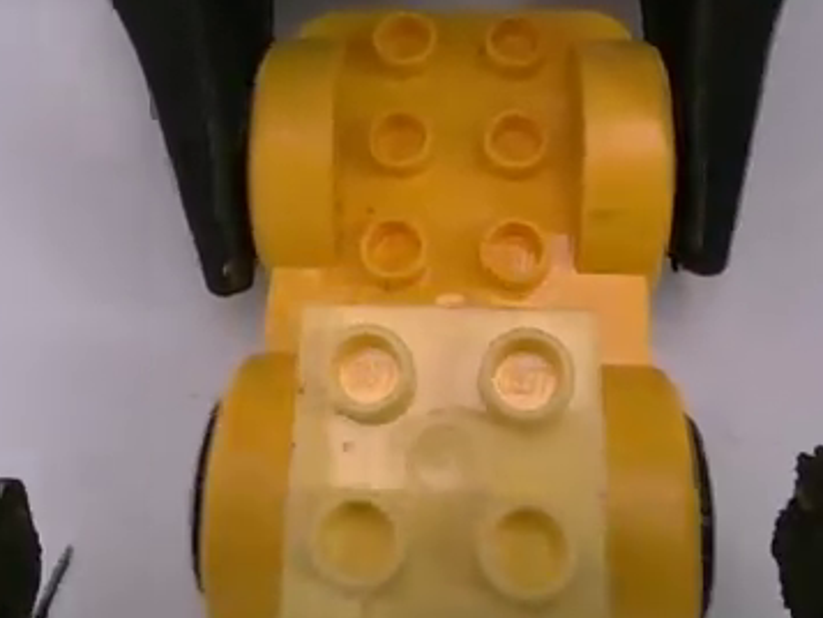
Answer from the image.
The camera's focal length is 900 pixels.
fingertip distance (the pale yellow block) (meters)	0.006
